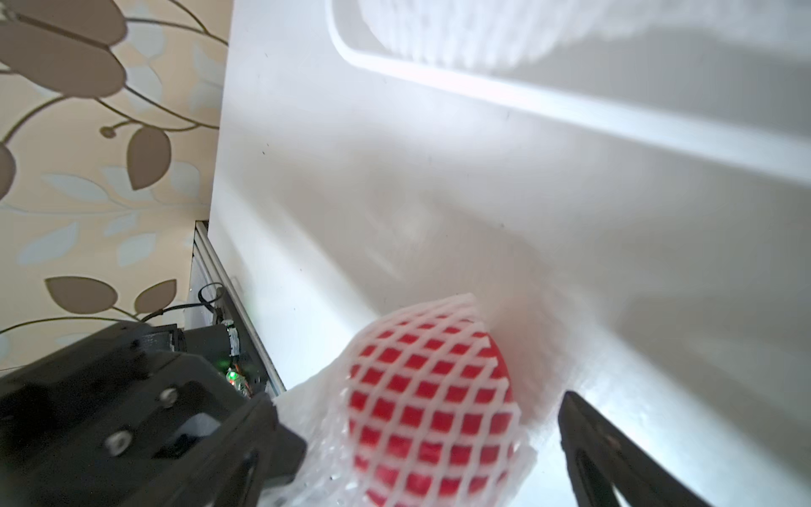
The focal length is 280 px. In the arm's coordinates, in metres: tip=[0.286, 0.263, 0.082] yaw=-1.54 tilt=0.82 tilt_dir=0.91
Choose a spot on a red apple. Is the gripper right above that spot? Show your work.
Red apple: at (430, 395)
Where the gripper would land: (454, 383)
Error right in the picture ≈ -0.005 m
Error up in the picture ≈ -0.002 m
Picture right, in the arm's axes = (cos(yaw), sin(yaw)) = (cos(-1.54), sin(-1.54)) = (0.031, -1.000)
Picture up, in the arm's axes = (-sin(yaw), cos(yaw)) = (1.000, 0.031)
Move = error right × picture right + error up × picture up = -0.005 × (0.031, -1.000) + (-0.002) × (1.000, 0.031) = (-0.002, 0.005) m
Target = tip + move = (0.286, 0.263) + (-0.002, 0.005) = (0.284, 0.268) m
Length of the move = √((-0.002)² + 0.005²) = 0.005 m
Lined up (within 0.02 m)? 0.005 < 0.02, so yes
